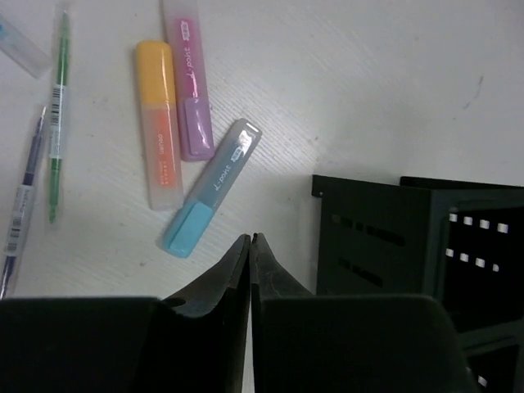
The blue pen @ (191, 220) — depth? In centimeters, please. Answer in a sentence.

The blue pen @ (191, 220) lies at roughly 24.0 cm from the camera.

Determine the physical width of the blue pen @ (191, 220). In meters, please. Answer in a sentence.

The real-world width of the blue pen @ (191, 220) is close to 0.024 m.

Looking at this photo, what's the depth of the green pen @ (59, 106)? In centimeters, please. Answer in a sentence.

From the lens, the green pen @ (59, 106) is about 21.1 cm away.

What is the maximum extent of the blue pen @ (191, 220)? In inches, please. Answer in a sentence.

Lengthwise, the blue pen @ (191, 220) comes in at around 4.6 in.

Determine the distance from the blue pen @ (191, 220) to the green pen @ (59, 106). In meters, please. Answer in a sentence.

distance from the blue pen @ (191, 220) to the green pen @ (59, 106) is roughly 0.116 m

